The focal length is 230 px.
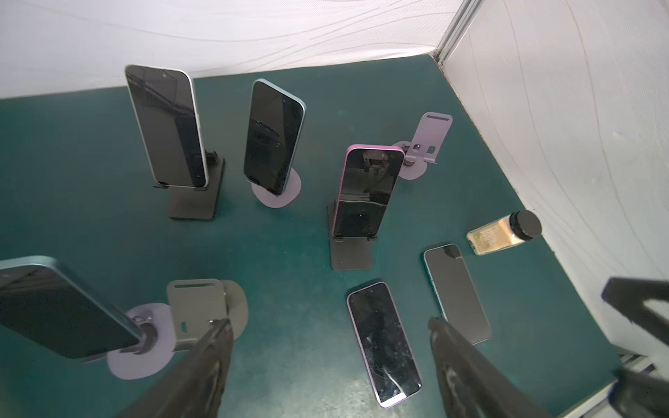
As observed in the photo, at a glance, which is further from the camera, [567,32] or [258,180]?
[567,32]

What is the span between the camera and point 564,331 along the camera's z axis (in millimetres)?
404

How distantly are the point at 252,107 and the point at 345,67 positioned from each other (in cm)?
35.4

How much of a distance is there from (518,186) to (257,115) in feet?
1.945

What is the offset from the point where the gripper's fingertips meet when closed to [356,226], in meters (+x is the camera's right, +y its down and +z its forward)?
(0.040, -0.015, 0.250)

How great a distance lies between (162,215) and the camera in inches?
14.84

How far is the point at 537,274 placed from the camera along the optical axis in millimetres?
436

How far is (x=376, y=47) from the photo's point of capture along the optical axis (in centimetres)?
58.3

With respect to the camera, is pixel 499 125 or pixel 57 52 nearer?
pixel 57 52

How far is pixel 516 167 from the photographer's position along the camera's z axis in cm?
54.3

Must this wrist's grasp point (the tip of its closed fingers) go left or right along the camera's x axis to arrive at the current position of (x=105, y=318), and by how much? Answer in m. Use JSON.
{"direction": "left", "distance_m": 0.211}

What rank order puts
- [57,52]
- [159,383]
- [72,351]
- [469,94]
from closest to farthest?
1. [159,383]
2. [72,351]
3. [57,52]
4. [469,94]

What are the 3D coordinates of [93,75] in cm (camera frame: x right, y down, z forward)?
(-44.4, -21.7, 43.8)

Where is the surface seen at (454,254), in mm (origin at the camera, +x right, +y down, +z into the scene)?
(221, 91, 417)

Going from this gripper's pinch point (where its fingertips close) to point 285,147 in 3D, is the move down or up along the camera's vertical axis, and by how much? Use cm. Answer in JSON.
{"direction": "up", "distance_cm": 11.6}

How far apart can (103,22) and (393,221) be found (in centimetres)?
57.2

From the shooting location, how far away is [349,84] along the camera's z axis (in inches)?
21.51

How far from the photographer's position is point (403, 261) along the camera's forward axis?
1.341 ft

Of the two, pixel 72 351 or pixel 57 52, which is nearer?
pixel 72 351

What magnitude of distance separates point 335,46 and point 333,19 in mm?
57

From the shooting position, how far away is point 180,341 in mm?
272

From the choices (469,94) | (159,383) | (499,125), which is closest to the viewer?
(159,383)

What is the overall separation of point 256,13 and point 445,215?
19.70 inches

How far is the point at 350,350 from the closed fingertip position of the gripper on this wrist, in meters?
0.299

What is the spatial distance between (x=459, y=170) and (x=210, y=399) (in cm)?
54.0

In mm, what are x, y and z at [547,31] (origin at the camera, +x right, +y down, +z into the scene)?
(407, -294, 436)

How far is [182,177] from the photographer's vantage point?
33.4 cm
